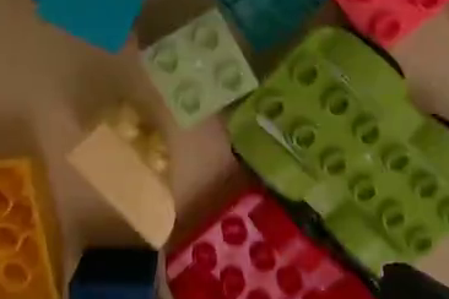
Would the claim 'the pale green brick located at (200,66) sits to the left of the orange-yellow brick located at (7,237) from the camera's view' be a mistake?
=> yes
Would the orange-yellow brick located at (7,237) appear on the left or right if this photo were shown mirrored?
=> right
